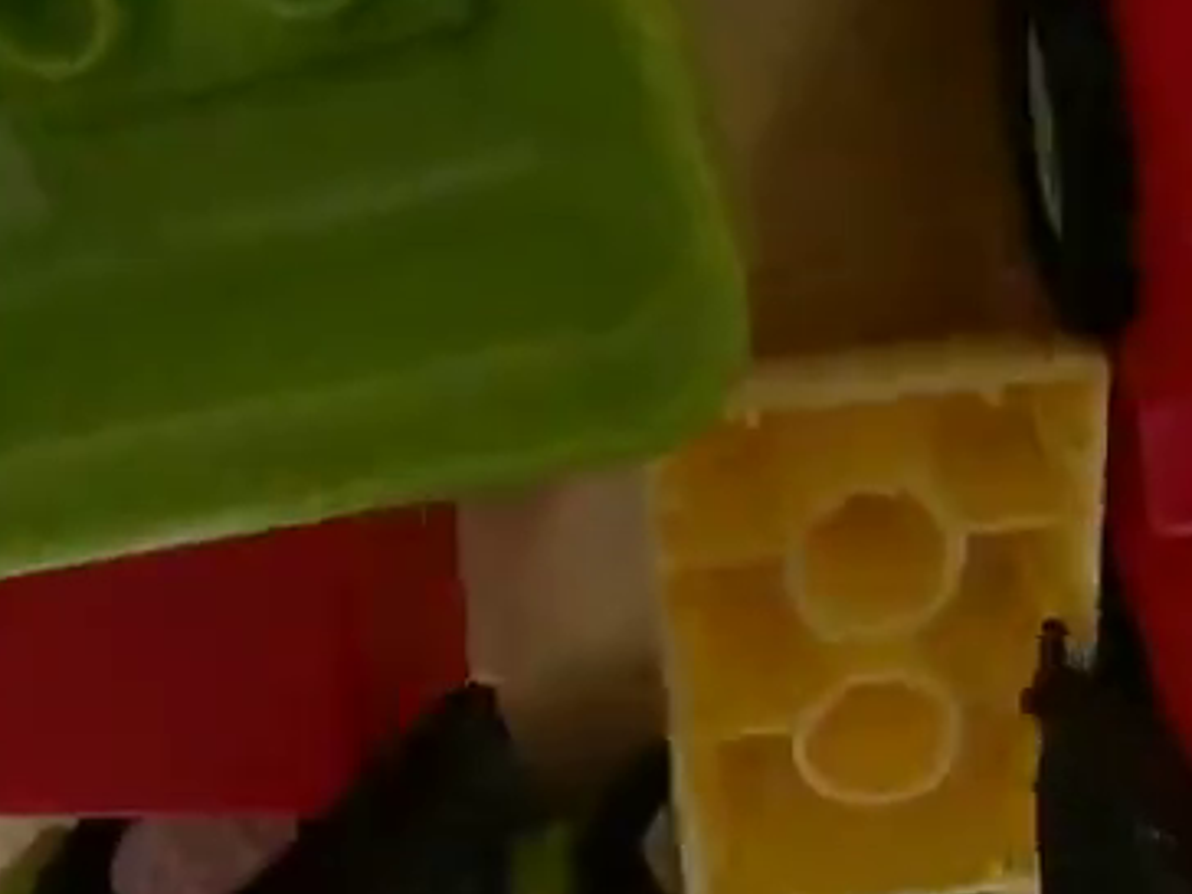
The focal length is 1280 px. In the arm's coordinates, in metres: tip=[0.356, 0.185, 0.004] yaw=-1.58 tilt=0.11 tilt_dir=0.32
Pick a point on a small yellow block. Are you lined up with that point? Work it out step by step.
Small yellow block: at (875, 748)
Spot straight below the gripper: (774, 745)
Error right in the image: about 0.008 m
Error up in the image: about 0.000 m
Image right, in the arm's axes = (cos(yaw), sin(yaw)) = (cos(-1.58), sin(-1.58)) = (-0.009, -1.000)
Image up, in the arm's axes = (-sin(yaw), cos(yaw)) = (1.000, -0.009)
Move = error right * image right + error up * image up = 0.008 * (-0.009, -1.000) + 0.000 * (1.000, -0.009) = (0.000, -0.008) m
Goal = tip + move = (0.356, 0.185) + (0.000, -0.008) = (0.356, 0.177) m
Length of the move = sqrt(0.000^2 + (-0.008)^2) = 0.008 m
Lined up (within 0.02 m)? 0.008 < 0.02, so yes
